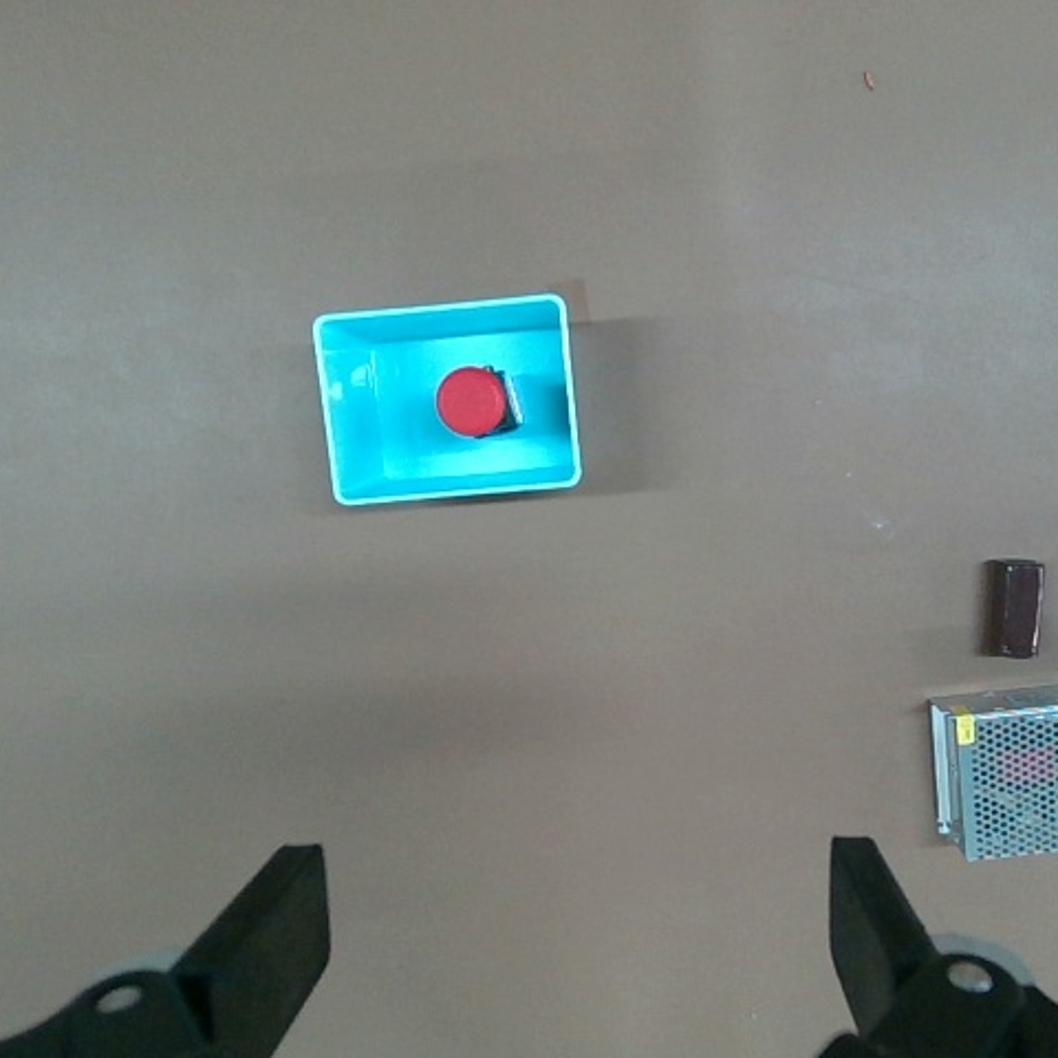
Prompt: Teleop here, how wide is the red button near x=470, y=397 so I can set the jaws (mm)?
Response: Approx. 39mm

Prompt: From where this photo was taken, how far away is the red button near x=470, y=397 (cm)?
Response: Approx. 47.5cm

